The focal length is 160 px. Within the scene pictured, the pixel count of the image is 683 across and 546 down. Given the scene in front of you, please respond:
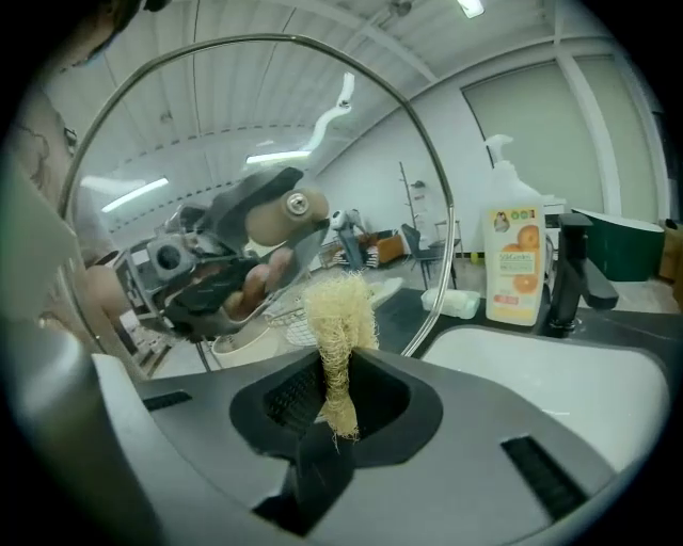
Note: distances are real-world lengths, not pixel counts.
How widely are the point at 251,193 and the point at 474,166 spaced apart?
289.3 centimetres

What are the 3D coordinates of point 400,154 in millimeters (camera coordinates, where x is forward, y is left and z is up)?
(2356, -1054, 2008)

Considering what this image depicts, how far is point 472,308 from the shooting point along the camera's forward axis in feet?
0.847

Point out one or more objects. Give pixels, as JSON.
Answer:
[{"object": "lid", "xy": [193, 140]}]

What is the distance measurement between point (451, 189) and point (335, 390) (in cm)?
293.0

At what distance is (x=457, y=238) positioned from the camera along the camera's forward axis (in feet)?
6.524

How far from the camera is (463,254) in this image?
6.701 feet

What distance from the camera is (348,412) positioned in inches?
3.84

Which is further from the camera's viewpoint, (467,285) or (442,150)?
(442,150)

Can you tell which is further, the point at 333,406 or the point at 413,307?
the point at 413,307

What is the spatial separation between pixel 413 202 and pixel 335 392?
9.737 feet

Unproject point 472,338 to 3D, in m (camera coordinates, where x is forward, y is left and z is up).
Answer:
(0.227, -0.236, -0.125)

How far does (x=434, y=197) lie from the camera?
224.6 centimetres

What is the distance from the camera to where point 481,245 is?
1.978 metres

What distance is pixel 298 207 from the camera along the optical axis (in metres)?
0.105

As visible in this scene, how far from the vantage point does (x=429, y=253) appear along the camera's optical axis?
1845mm

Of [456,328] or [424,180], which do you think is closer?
[456,328]

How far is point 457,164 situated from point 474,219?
86.0cm
